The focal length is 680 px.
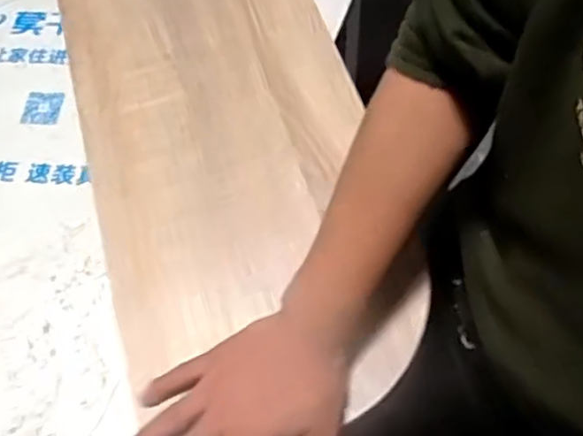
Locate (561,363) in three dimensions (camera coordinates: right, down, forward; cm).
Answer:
(14.0, 7.4, 37.3)

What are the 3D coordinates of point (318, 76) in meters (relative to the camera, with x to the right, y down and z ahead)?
(0.023, -0.126, 0.592)

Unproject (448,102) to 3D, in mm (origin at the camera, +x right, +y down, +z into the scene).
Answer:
(87, -65, 378)

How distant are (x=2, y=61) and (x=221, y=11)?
0.217 meters

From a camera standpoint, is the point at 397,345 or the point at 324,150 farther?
the point at 324,150

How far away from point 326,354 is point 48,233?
0.844ft

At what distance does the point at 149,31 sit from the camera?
62.5cm

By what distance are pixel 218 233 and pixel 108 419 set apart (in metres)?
0.152

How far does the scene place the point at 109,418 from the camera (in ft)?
1.638

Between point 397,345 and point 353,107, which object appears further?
point 353,107

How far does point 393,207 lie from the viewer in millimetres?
405

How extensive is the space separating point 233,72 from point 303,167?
4.64 inches

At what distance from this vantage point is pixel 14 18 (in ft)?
2.139

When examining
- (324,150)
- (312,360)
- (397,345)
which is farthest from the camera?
(324,150)

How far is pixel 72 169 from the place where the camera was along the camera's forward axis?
58.1 cm

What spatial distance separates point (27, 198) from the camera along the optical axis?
57.0cm

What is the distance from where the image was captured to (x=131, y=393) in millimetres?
504

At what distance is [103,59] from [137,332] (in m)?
0.254

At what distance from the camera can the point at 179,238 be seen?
0.542 meters

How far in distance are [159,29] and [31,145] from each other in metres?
0.158

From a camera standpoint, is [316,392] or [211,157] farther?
[211,157]

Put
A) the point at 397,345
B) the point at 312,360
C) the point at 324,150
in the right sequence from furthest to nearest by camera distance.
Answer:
the point at 324,150
the point at 397,345
the point at 312,360

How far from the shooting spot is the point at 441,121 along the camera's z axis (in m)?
0.383
